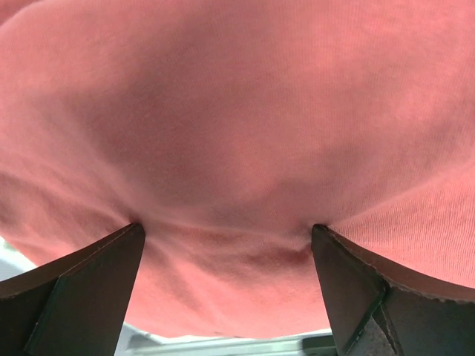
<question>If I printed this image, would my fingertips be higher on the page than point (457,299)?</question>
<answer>yes</answer>
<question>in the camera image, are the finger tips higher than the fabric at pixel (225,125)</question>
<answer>no</answer>
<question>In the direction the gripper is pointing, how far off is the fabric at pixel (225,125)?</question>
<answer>1.2 cm</answer>
